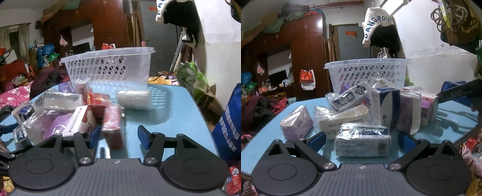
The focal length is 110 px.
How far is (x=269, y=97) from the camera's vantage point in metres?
2.021

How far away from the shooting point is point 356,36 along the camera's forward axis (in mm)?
2347

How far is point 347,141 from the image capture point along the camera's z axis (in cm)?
11.9

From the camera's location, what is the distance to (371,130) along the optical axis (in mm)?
133

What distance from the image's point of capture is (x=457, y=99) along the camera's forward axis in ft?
1.520

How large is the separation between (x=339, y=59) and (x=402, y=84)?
246.0cm

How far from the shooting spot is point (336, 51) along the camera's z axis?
8.076 feet

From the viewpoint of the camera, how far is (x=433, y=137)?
14.9 cm

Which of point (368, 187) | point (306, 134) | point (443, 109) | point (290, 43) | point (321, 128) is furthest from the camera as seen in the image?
point (290, 43)

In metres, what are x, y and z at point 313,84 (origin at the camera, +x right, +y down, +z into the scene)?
(-1.008, -0.483, 2.172)

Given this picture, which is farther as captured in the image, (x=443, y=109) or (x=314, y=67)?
(x=314, y=67)

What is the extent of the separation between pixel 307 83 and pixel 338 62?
215.4cm

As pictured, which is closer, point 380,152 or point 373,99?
point 380,152

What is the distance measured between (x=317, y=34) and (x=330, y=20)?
83.7 centimetres

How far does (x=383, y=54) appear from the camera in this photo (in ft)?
4.590

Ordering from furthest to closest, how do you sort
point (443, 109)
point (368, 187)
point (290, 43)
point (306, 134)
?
point (290, 43), point (443, 109), point (306, 134), point (368, 187)

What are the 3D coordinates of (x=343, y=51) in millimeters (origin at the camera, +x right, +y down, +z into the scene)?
(-431, -1310, 2403)

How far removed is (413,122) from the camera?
0.158m

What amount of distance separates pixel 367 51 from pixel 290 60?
2036 mm

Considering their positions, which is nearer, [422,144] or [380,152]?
[422,144]

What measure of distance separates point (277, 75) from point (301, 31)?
4.106 ft

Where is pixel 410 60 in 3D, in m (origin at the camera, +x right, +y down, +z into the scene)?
(0.551, -0.525, 1.099)

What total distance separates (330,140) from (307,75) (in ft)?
7.576
